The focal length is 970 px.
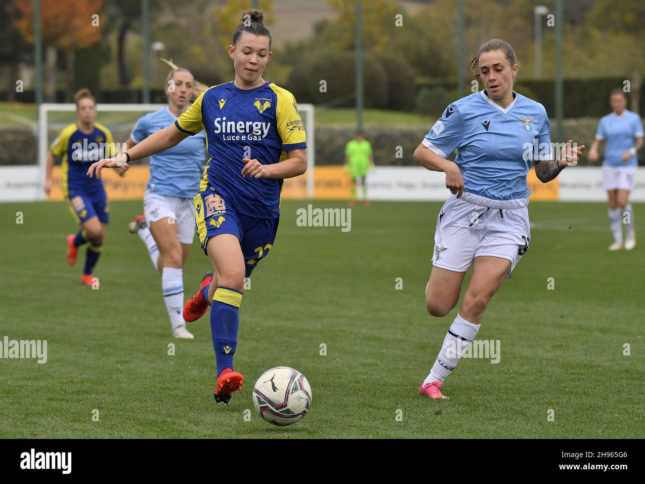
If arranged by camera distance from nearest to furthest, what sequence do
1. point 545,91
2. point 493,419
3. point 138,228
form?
1. point 493,419
2. point 138,228
3. point 545,91

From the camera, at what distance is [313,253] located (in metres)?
15.0

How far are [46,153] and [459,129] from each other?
2442cm

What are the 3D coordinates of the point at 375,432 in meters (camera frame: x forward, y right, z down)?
(5.03, 0.27, 0.98)

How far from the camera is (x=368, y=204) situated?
27.9 metres

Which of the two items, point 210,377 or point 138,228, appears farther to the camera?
point 138,228

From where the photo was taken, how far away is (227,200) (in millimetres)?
5723

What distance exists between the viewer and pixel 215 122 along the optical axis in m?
5.69

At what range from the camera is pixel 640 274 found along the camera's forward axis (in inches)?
473

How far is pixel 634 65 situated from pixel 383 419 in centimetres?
4868

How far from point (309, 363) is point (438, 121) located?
216 cm

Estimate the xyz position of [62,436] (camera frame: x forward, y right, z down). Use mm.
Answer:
(4986, -1333, 997)

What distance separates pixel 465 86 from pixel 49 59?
19.7m

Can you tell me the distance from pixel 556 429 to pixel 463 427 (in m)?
0.48

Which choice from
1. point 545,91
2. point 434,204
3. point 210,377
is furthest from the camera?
point 545,91

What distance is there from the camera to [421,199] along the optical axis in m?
29.5

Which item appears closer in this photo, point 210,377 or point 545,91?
point 210,377

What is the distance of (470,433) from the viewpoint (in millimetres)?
5007

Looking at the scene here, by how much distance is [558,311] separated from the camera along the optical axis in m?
9.40

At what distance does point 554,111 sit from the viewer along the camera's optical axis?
36582 mm

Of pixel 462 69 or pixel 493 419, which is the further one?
pixel 462 69

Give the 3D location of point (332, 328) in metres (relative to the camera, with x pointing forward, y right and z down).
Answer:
(8.59, 0.09, 0.76)

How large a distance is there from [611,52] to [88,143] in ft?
145
